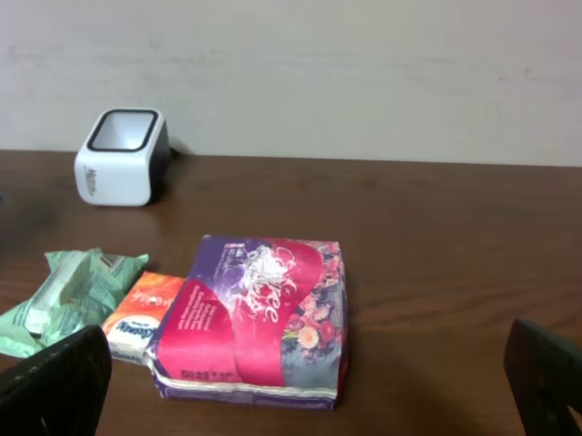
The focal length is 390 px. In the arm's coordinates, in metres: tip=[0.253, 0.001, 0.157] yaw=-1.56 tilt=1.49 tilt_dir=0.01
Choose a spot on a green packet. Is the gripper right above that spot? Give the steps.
Green packet: at (76, 298)
Where the gripper would land: below the picture
Gap right in the picture ≈ -0.164 m
Gap up in the picture ≈ 0.153 m
Picture right, in the arm's axes = (cos(yaw), sin(yaw)) = (cos(-1.56), sin(-1.56)) = (0.011, -1.000)
Picture up, in the arm's axes = (-sin(yaw), cos(yaw)) = (1.000, 0.011)
Move = gap right × picture right + gap up × picture up = -0.164 × (0.011, -1.000) + 0.153 × (1.000, 0.011) = (0.151, 0.166) m
Target = tip + move = (0.253, 0.001) + (0.151, 0.166) = (0.404, 0.167) m
Length of the move = √(0.151² + 0.166²) = 0.224 m
Lined up (within 0.02 m)? 0.224 ≥ 0.02, so no
